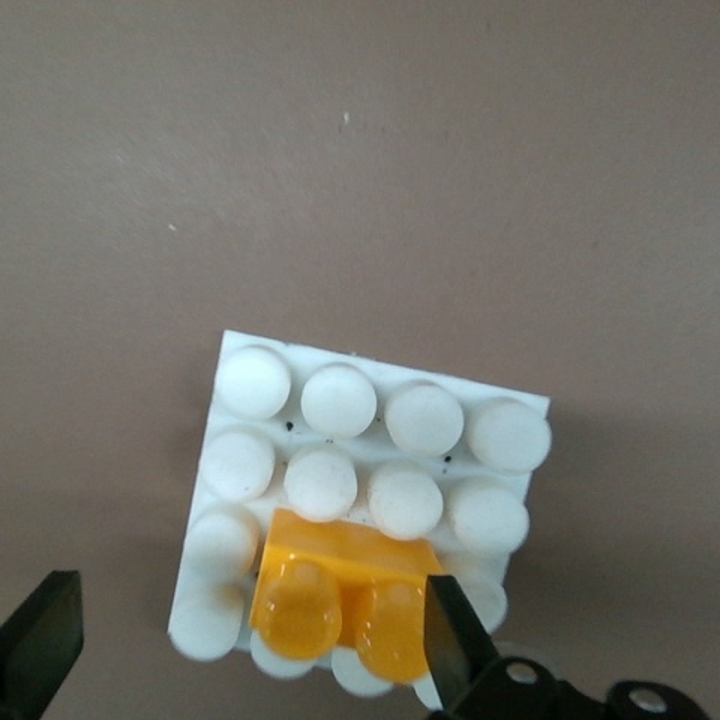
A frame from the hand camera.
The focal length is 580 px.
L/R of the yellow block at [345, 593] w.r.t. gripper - right
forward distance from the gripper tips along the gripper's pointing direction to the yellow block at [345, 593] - 2.9 cm
